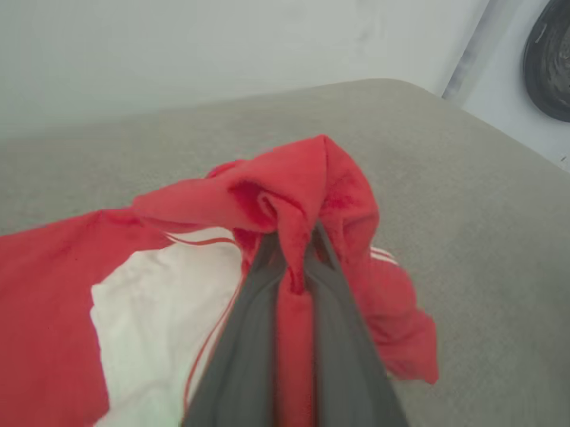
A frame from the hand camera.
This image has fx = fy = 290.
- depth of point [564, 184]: 14.0 inches
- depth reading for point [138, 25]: 16.5 inches
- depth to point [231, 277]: 7.6 inches
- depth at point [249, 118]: 14.1 inches
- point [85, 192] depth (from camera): 9.3 inches
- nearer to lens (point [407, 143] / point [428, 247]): Point [428, 247]
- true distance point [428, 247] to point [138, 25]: 19.0 inches
